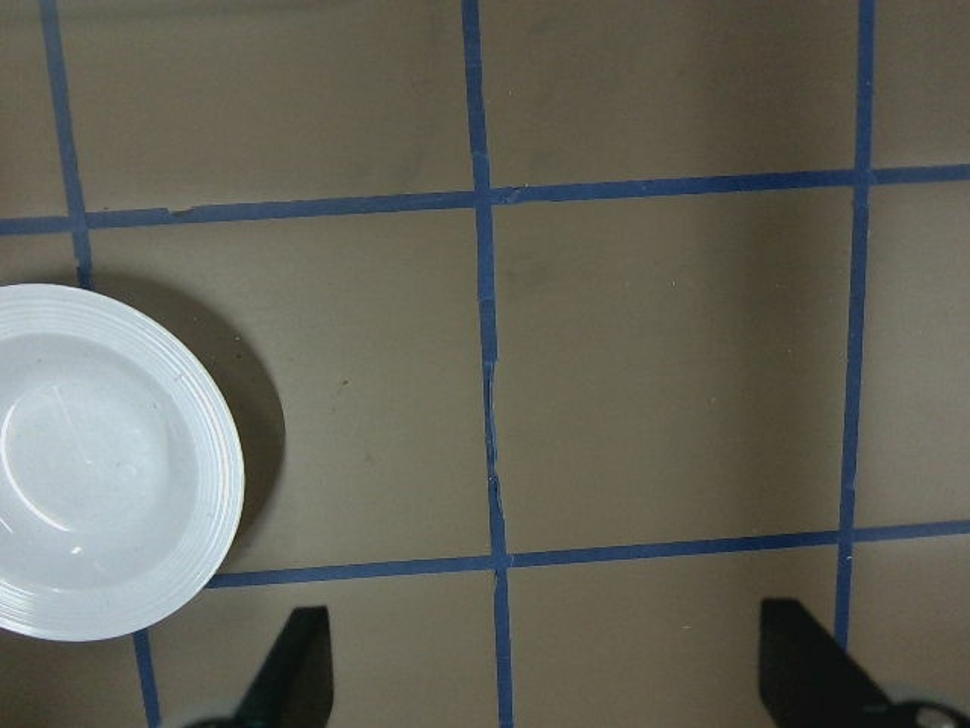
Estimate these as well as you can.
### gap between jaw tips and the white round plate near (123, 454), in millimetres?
around 374 mm

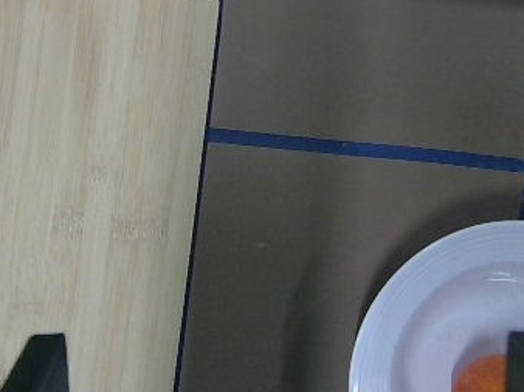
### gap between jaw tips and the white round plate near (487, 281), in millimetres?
around 396 mm

